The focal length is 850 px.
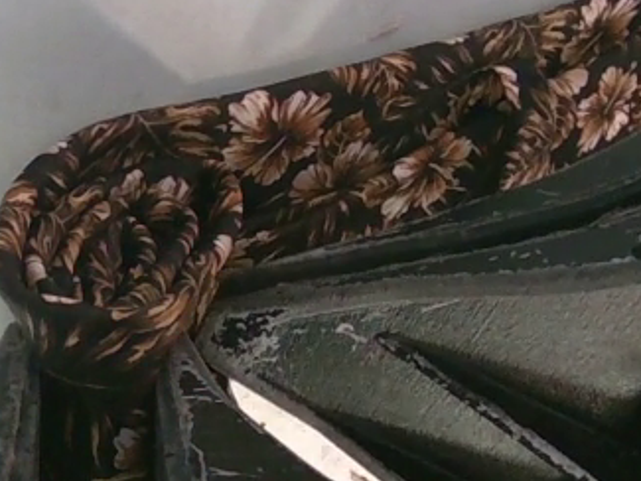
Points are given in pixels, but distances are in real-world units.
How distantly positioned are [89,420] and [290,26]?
91 millimetres

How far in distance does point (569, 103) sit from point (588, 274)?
0.305ft

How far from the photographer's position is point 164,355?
12.2 centimetres

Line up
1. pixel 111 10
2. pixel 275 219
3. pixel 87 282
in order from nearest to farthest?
1. pixel 87 282
2. pixel 111 10
3. pixel 275 219

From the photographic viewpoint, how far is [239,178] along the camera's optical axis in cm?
16.1

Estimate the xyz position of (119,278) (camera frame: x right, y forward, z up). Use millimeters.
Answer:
(-31, 128, -6)

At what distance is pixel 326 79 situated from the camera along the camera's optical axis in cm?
17.0

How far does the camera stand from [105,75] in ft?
0.492

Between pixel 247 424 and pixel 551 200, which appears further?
pixel 551 200

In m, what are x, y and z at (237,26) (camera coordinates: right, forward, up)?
(-0.016, 0.164, 0.041)

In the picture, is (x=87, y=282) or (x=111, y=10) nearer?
(x=87, y=282)

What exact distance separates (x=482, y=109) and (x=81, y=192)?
10.0 centimetres

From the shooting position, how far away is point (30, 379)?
10.7cm

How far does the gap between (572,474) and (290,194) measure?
6.9cm

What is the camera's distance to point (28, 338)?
0.116 m

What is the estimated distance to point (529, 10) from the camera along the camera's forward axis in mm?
217

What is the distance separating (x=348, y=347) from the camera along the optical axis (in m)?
0.151

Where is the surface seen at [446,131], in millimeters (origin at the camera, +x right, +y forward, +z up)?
(26, 196, 24)

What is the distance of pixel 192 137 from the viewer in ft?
0.500

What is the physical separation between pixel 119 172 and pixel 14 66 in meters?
0.026

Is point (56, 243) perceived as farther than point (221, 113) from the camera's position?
No

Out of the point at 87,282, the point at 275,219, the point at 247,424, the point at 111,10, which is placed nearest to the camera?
the point at 247,424

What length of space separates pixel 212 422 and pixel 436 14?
129 millimetres
